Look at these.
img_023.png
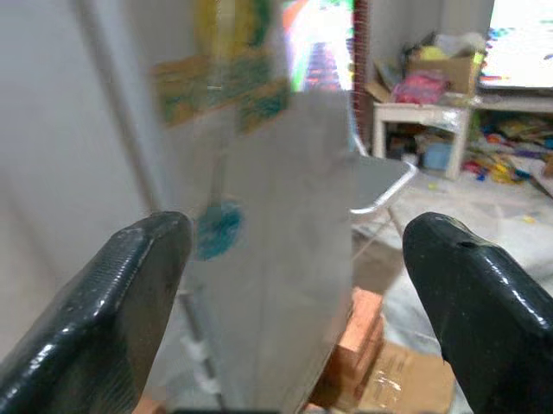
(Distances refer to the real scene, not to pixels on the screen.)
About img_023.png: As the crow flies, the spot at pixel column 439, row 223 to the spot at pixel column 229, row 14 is 32.8cm.
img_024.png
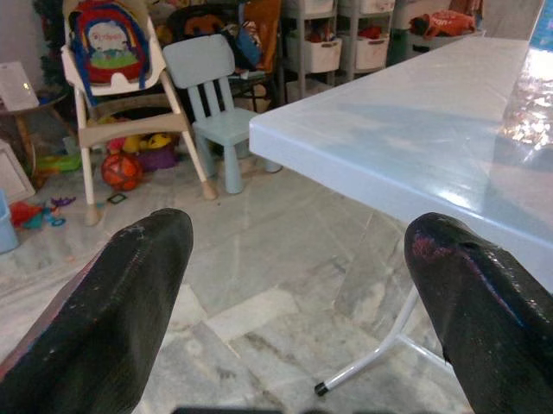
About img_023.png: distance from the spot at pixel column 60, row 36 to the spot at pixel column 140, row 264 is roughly 28.3cm
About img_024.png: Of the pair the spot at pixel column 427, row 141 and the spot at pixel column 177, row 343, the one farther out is the spot at pixel column 177, row 343.
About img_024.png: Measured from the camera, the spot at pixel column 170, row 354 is 99.1cm away.
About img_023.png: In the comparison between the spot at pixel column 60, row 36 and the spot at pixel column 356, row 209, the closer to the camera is the spot at pixel column 60, row 36.
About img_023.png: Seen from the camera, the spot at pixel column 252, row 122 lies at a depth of 40.2cm.
